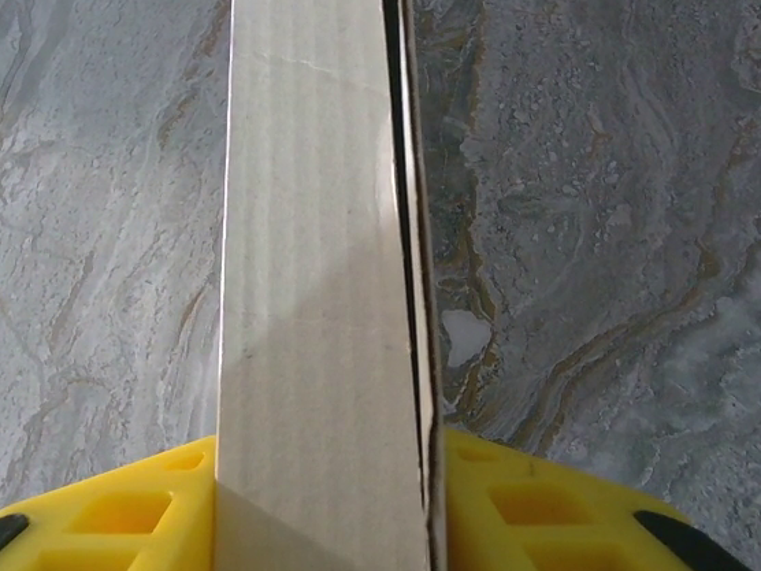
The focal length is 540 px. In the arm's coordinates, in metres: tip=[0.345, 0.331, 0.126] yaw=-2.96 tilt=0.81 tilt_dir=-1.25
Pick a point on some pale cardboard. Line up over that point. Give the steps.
Pale cardboard: pixel (330, 479)
Spot straight below the gripper: (330, 457)
Gap right in the image: about 0.004 m
Gap up in the image: about -0.002 m
Image right, in the arm's axes = (cos(yaw), sin(yaw)) = (cos(-2.96), sin(-2.96)) = (-0.984, -0.181)
Image up, in the arm's axes = (-sin(yaw), cos(yaw)) = (0.181, -0.984)
Move = gap right * image right + gap up * image up = 0.004 * (-0.984, -0.181) + (-0.002) * (0.181, -0.984) = (-0.004, 0.001) m
Goal = tip + move = (0.345, 0.331) + (-0.004, 0.001) = (0.341, 0.332) m
Length of the move = sqrt((-0.004)^2 + 0.001^2) = 0.004 m
Lined up before moving (within 0.02 m)? 0.004 < 0.02, so yes
